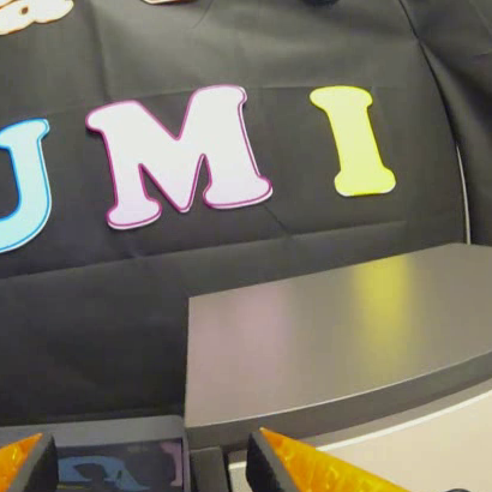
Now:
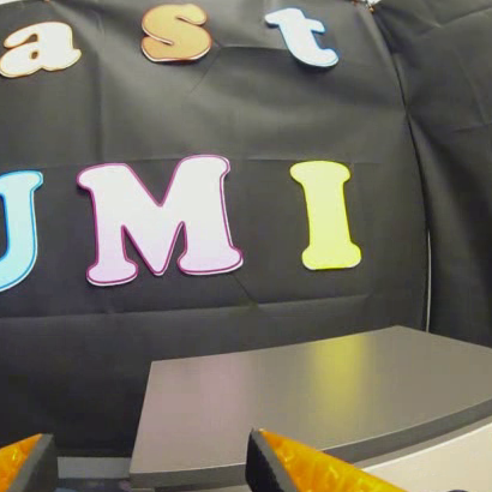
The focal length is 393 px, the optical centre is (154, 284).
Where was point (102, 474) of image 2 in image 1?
[145, 436]
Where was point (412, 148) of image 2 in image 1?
[430, 74]
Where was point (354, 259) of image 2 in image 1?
[389, 184]
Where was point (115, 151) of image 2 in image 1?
[123, 90]
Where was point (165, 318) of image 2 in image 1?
[196, 257]
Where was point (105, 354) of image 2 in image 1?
[137, 302]
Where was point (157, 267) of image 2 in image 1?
[182, 203]
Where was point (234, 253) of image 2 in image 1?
[262, 183]
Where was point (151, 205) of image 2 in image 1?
[168, 140]
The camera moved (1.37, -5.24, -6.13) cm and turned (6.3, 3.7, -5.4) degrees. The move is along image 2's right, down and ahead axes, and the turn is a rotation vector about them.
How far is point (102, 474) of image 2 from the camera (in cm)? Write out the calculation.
In image 1: (145, 436)
Lens distortion: too large to triangulate
Depth: about 54.9 cm
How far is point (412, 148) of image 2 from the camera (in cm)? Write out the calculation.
In image 1: (430, 74)
Lens distortion: too large to triangulate
Depth: about 88.4 cm
